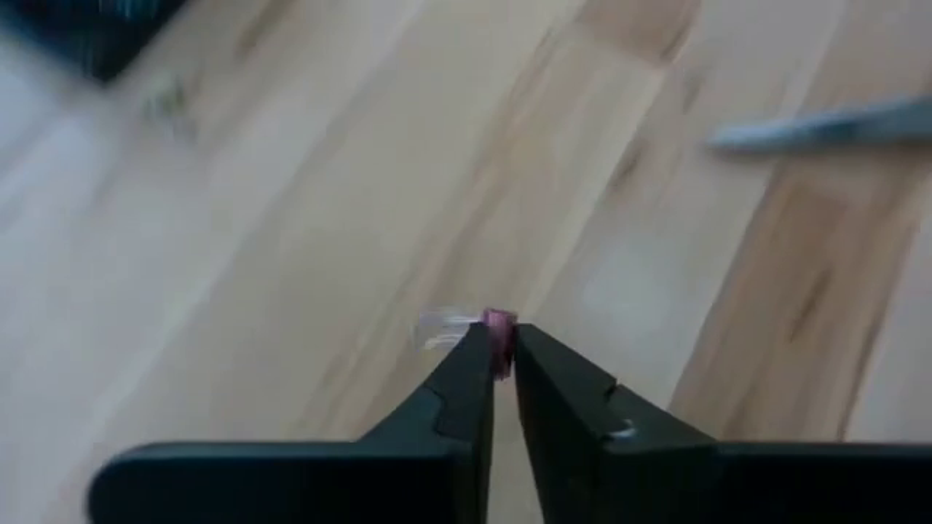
**Estimate how much forward motion is left before the fingertips draw even with the scissors seen at x=891, y=122. Give it in cm. Format: JSON**
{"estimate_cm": 5.9}

**Is the scissors seen at x=891, y=122 sitting left or right of the fingertips? Format: JSON**
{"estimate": "right"}

**quick one: wrist camera frame, up or down for the fingers to point at the scissors seen at x=891, y=122
Format: JSON**
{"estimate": "up"}

